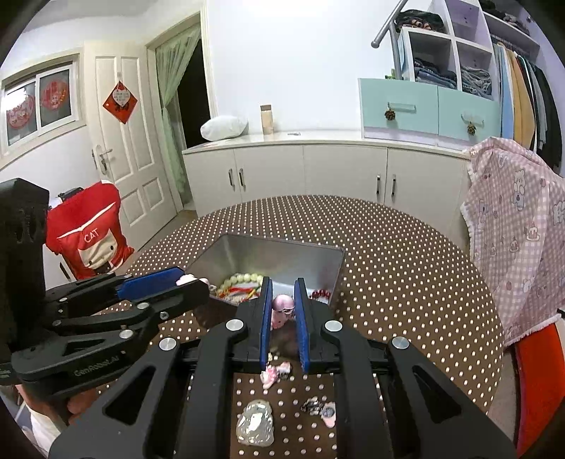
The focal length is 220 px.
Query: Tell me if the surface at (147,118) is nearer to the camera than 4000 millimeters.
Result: Yes
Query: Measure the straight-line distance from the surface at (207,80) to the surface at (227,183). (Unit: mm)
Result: 971 millimeters
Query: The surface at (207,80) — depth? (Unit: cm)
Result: 135.1 centimeters
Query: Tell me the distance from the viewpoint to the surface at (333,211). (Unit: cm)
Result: 42.2 centimeters
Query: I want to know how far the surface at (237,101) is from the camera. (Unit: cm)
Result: 138.2 centimeters
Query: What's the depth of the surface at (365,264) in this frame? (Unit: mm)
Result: 279 millimeters
